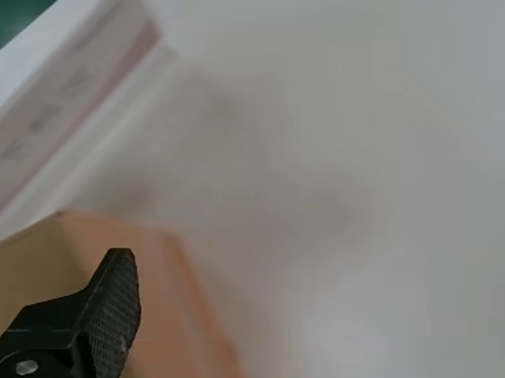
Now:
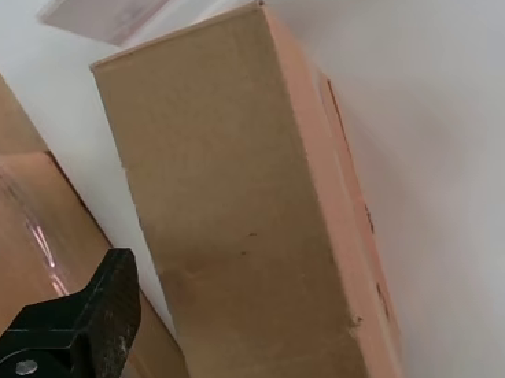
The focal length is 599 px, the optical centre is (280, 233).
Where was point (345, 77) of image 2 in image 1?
[185, 231]
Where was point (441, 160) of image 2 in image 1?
[281, 287]
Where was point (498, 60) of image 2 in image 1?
[309, 198]
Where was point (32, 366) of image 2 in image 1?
on the gripper
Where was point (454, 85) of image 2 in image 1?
[278, 223]
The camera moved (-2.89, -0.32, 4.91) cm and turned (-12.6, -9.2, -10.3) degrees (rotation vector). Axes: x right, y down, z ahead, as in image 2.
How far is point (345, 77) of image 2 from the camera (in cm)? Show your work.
Same point in image 1: (185, 231)
Lens distortion: small
Corrected for the turn = (185, 231) rotated by (12.6, 9.2, 10.3) degrees = (294, 90)
Shift in x = 294 − 345 = -51 px
Pixels from centre = 294 − 280 = 14 px
Depth = (focal length × move right − pixels from centre × move ahead) ÷ shift = (599 × (-2.89) − 14 × 4.91) ÷ (-51) = (-1731.11 − 68.74) ÷ (-51) = -1799.85 ÷ (-51) = 35.3 cm
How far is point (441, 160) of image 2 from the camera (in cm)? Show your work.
Same point in image 1: (281, 287)
Lens distortion: small
Corrected for the turn = (281, 287) rotated by (12.6, 9.2, 10.3) degrees = (380, 163)
Shift in x = 380 − 441 = -61 px
Pixels from centre = 380 − 280 = 100 px
Depth = (focal length × move right − pixels from centre × move ahead) ÷ shift = (599 × (-2.89) − 100 × 4.91) ÷ (-61) = (-1731.11 − 491) ÷ (-61) = -2222.11 ÷ (-61) = 36.4 cm
